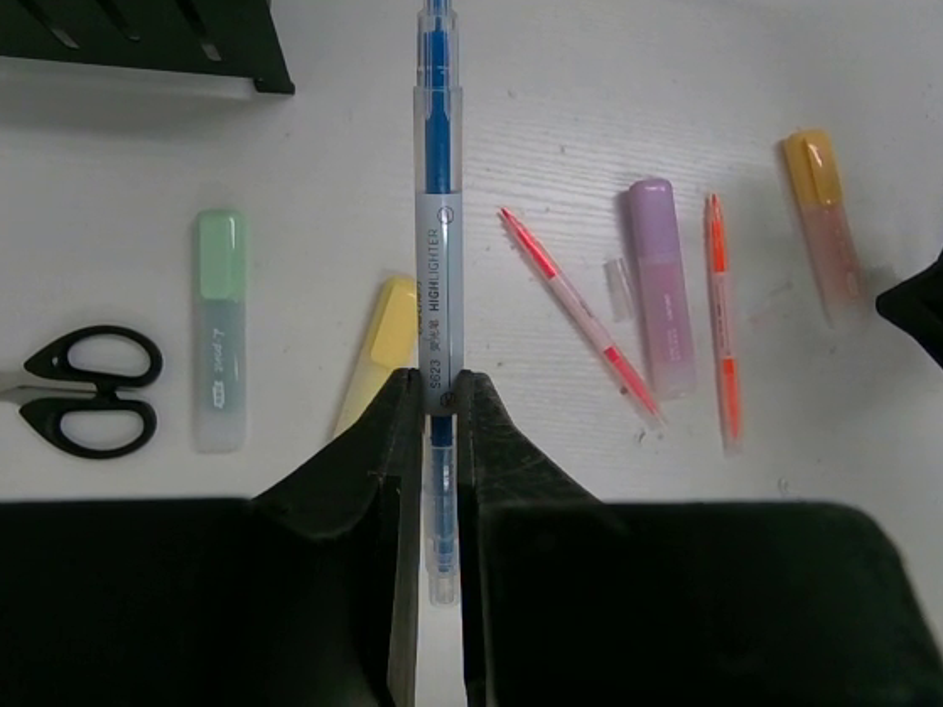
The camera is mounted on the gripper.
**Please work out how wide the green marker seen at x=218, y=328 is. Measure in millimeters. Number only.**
25

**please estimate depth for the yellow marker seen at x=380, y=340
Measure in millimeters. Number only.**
328

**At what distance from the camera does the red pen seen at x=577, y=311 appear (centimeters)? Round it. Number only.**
35

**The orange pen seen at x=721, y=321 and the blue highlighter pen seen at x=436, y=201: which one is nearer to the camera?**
blue highlighter pen

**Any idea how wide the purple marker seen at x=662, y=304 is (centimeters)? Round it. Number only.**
2

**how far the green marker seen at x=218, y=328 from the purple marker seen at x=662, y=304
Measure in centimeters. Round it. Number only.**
23

